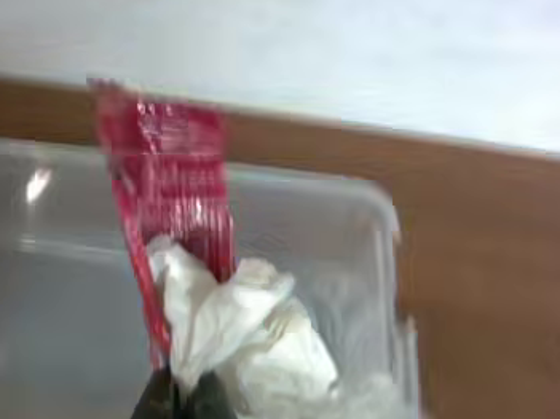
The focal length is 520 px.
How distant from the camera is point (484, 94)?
1.409ft

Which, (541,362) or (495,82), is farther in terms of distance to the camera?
(495,82)

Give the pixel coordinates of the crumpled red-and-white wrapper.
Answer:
(181, 198)

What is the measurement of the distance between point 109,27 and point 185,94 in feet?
0.29

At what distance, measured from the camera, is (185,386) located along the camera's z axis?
87mm

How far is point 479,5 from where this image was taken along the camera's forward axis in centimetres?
36.9

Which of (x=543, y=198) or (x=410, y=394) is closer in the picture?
(x=410, y=394)

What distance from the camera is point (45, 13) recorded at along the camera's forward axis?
40.1 centimetres

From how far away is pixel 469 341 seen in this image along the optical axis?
361mm

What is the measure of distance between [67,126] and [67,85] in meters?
0.05

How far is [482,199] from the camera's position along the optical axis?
428mm

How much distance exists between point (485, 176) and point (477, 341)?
14.2 cm

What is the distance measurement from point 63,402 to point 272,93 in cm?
29.1

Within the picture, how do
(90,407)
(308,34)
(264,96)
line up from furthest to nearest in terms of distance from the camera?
(264,96) → (308,34) → (90,407)

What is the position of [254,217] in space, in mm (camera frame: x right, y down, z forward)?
(-18, 5, 351)

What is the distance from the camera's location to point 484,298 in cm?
38.0

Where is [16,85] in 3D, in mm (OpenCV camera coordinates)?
(-246, -118, 453)

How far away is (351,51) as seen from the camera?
0.41 meters
